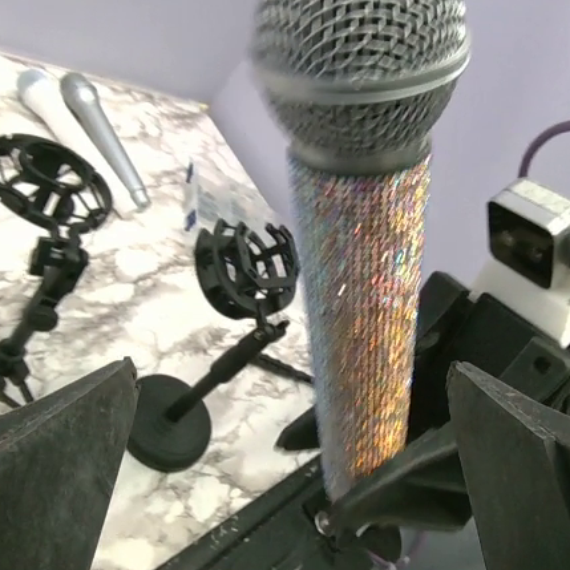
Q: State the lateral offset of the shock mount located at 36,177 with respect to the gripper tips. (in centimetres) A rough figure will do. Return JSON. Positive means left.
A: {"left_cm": 19}
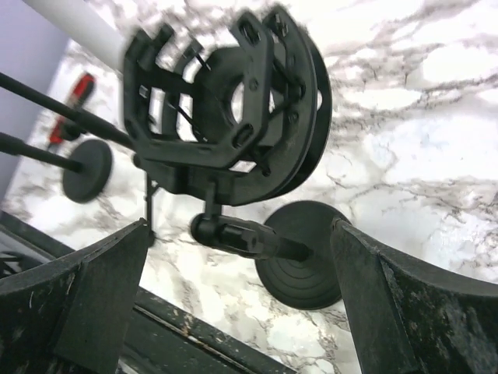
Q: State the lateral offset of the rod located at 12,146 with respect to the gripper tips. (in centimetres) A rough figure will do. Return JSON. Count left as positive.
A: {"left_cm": 31}
